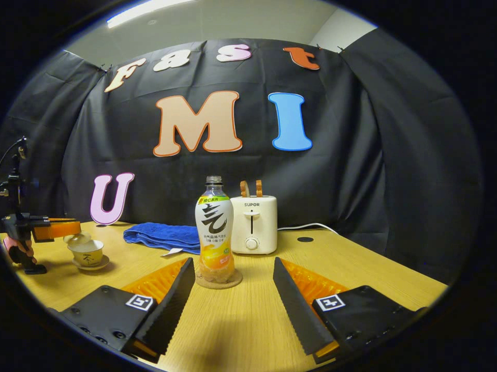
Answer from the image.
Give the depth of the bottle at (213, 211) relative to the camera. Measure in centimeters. 24.7 centimeters
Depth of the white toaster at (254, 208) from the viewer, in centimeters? 39.3 centimeters
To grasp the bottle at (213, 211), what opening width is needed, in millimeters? 54 millimeters
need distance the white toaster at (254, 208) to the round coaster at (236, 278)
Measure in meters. 0.188 meters
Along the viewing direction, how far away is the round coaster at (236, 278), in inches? 10.7 inches
